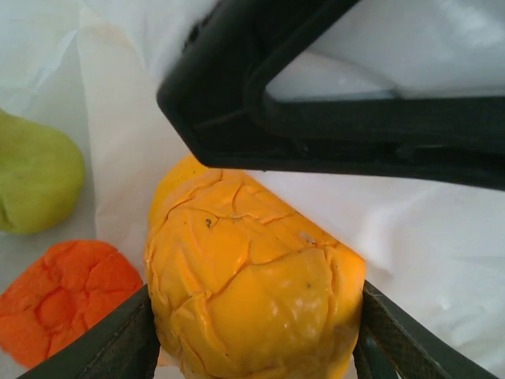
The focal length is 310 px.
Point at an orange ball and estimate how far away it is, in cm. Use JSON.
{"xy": [63, 304], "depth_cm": 13.0}
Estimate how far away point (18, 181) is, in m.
0.142
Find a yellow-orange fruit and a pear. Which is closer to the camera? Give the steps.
Yellow-orange fruit: pixel (252, 284), depth ≈ 6.8 cm
Pear: pixel (35, 185), depth ≈ 14.6 cm
Comparison: 6.8 < 14.6
Closer: yellow-orange fruit
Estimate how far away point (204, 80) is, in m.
0.045
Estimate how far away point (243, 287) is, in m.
0.068
